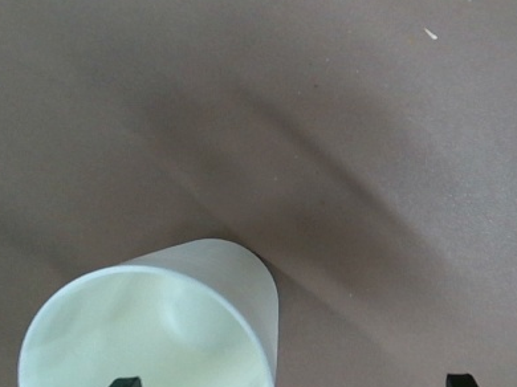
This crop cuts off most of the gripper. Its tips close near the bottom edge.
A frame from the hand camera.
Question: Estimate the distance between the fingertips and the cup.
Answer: approx. 8.6 centimetres

